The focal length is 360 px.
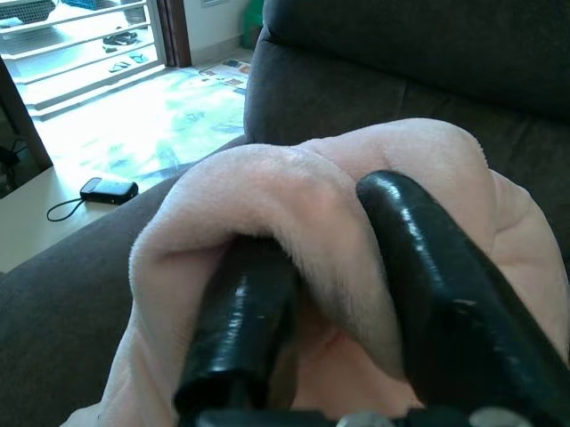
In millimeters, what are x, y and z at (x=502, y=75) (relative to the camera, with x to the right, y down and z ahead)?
(259, -154, 428)

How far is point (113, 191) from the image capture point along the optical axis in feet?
2.914

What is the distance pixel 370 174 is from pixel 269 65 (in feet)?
1.795

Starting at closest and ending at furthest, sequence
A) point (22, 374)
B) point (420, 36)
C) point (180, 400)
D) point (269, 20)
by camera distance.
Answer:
point (180, 400), point (22, 374), point (420, 36), point (269, 20)

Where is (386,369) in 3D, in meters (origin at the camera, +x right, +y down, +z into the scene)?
(0.018, 0.030, 0.065)

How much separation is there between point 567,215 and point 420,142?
0.458 m

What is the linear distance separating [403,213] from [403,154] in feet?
0.140

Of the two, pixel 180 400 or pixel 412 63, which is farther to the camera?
pixel 412 63

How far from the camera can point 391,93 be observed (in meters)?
0.509

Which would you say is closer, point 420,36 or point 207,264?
point 207,264

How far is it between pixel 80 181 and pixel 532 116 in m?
0.981

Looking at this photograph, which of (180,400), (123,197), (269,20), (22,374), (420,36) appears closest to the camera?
(180,400)

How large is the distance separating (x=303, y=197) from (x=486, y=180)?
6.8 centimetres

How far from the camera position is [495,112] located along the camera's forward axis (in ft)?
1.511

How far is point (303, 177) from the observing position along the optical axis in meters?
0.069

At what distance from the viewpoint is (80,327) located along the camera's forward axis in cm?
37.6

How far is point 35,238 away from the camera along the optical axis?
803 millimetres

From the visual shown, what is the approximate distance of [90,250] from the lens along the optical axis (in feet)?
1.472

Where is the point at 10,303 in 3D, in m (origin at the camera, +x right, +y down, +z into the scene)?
(-0.294, 0.106, 0.382)

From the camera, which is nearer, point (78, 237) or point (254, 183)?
point (254, 183)

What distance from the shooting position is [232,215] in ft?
0.214

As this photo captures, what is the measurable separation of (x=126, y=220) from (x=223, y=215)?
0.486 metres

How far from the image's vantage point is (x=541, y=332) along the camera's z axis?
0.064 m
